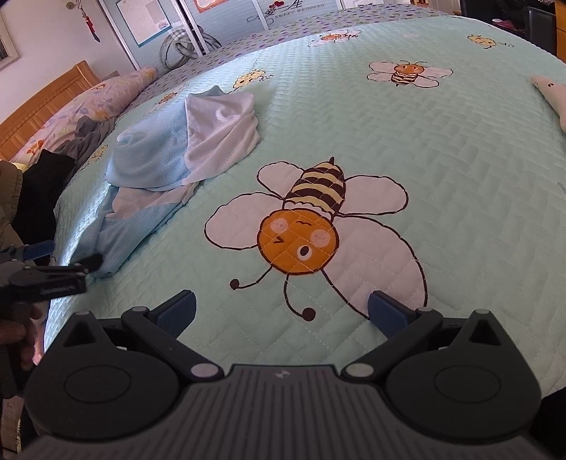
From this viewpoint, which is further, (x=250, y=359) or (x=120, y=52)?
(x=120, y=52)

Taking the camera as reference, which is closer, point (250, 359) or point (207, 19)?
point (250, 359)

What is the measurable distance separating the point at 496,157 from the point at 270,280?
0.706ft

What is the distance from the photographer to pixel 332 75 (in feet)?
1.219

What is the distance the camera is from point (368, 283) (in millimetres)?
148

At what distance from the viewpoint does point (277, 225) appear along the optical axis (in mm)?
203

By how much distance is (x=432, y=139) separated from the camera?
0.670ft

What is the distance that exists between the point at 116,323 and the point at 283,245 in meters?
0.130

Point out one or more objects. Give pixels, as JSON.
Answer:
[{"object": "crumpled pale-blue mesh garment", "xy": [159, 166]}]

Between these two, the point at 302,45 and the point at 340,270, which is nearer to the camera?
the point at 340,270

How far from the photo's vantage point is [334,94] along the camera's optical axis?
320 mm

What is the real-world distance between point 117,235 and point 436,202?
0.300 metres

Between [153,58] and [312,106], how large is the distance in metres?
2.659

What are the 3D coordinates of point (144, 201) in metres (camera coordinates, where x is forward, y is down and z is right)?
(0.293, -0.037, -0.172)

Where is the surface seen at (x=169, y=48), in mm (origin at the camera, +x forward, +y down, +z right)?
(1937, -1774, -1111)

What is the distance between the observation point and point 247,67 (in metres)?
0.608

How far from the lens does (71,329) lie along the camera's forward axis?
0.058 metres

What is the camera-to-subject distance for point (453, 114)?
21.9 centimetres
